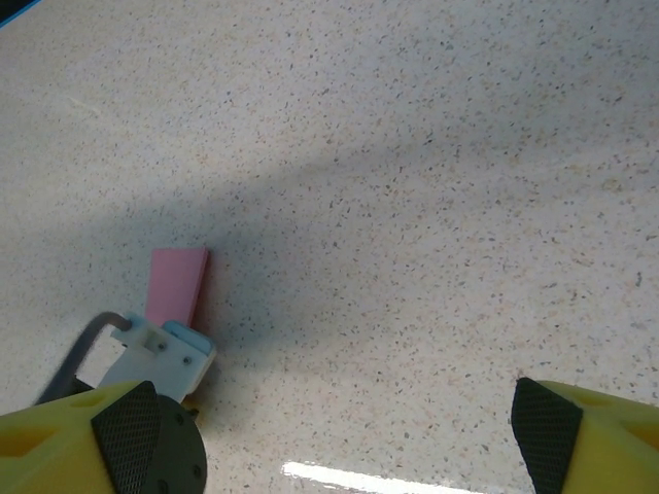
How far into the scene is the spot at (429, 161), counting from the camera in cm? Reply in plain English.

The spot at (429, 161) has a depth from the camera of 28 cm.

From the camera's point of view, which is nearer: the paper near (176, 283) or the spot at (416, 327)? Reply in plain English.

Between the paper near (176, 283) and the spot at (416, 327), the one more in the foreground is the spot at (416, 327).

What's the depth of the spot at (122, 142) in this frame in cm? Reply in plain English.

The spot at (122, 142) lies at roughly 46 cm from the camera.

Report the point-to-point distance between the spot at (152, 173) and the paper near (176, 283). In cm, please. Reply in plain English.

The estimated distance from the paper near (176, 283) to the spot at (152, 173) is 13 cm.

